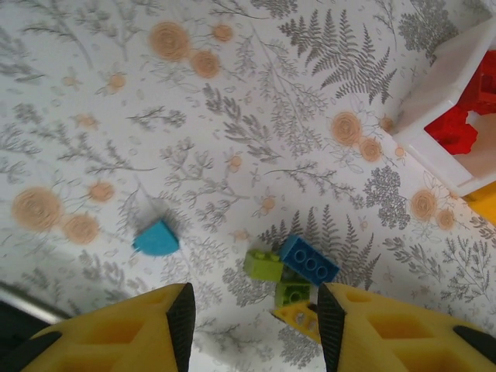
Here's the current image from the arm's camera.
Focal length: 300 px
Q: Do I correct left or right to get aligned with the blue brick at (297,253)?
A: Right.
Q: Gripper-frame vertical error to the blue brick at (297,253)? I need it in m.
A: Down: 0.133m.
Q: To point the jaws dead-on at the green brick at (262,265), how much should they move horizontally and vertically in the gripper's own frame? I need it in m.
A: Right: 0.009m, down: 0.128m.
